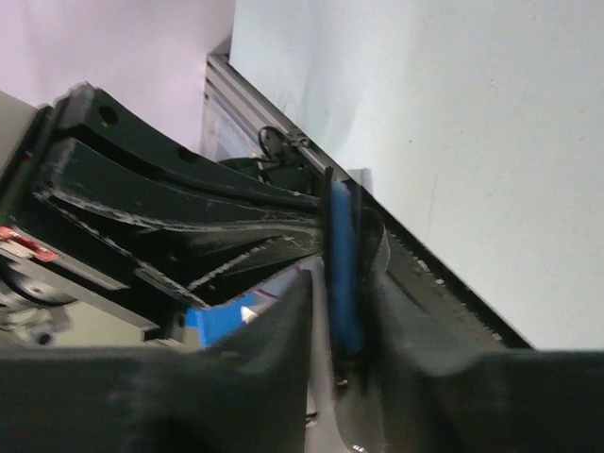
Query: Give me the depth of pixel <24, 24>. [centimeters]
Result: Approx. 55.3cm.
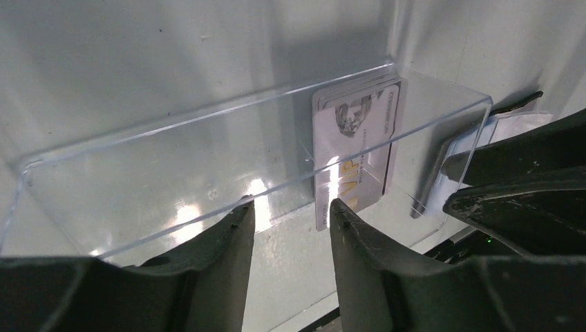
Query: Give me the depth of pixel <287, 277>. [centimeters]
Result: Approx. 25.4cm.
